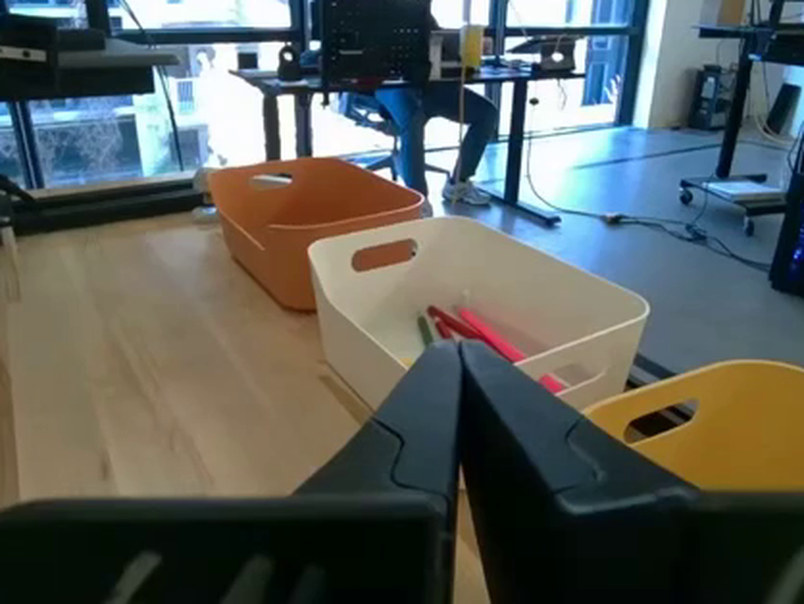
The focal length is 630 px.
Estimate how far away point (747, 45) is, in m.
3.306
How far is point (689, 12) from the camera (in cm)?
490.7
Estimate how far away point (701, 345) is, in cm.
215.3
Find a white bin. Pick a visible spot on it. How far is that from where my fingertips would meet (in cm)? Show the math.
Where the fingertips would meet: at (464, 365), depth ≈ 10.9 cm
White bin: at (570, 316), depth ≈ 41.0 cm
Forward = object depth − fingertip depth = 41.0 − 10.9 = 30.1 cm
Right of the fingertips ≈ 9.9 cm
Down from the fingertips ≈ 1.9 cm
Straight-line distance = √(forward² + right² + down²) = √(30.1² + 9.9² + 1.9²) = 31.7 cm
